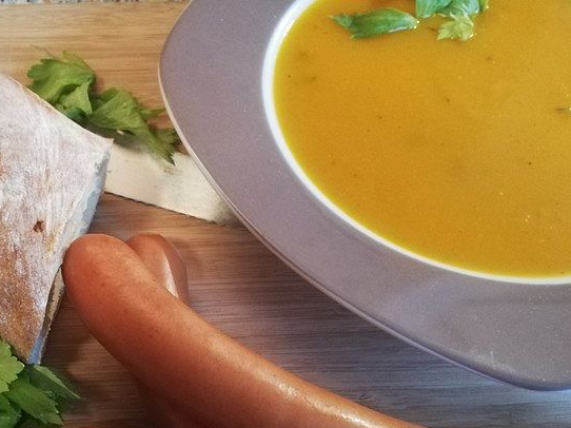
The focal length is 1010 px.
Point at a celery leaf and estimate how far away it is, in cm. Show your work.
Location: (376, 22)
Edge pixels: (334, 21), (417, 21)
Apparent size = 417 - 334 = 83 px
True size ≈ 2.9 cm
Depth = focal length * true size / apparent size = 1010 * 2.9 / 83 = 35.3 cm
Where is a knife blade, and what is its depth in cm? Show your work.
Location: (165, 185)
Edge pixels: (109, 160), (240, 222)
Apparent size = sqrt((240 - 109)^2 + (222 - 160)^2) = 145 px
True size ≈ 5.0 cm
Depth = focal length * true size / apparent size = 1010 * 5.0 / 145 = 34.8 cm
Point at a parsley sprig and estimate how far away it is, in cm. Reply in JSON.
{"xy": [0, 406], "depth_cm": 28.5}
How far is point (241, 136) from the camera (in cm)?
31.8
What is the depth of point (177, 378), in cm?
26.8
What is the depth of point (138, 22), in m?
0.39
